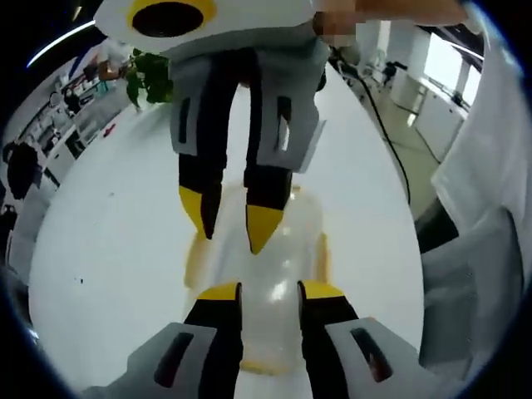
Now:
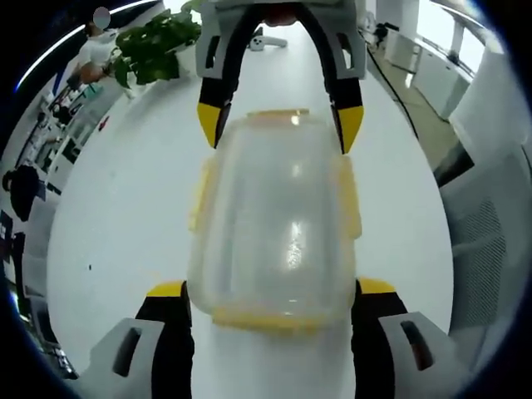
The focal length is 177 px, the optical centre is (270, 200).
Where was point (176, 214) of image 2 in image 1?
[171, 259]
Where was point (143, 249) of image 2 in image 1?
[137, 283]
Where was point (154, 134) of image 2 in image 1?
[155, 164]
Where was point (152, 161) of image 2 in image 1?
[151, 196]
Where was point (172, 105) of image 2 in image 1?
hidden
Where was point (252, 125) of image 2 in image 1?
hidden
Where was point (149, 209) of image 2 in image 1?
[145, 246]
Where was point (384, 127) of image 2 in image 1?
[378, 194]
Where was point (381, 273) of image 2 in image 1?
hidden
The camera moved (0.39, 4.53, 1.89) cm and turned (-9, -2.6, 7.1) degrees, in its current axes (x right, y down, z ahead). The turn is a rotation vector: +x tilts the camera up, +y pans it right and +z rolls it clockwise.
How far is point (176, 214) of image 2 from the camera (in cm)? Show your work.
Match in image 1: (171, 259)
Lens distortion: too large to triangulate
Depth ≈ 20.5 cm
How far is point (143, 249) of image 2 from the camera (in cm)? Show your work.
Match in image 1: (137, 283)
Lens distortion: too large to triangulate
Depth ≈ 18.8 cm
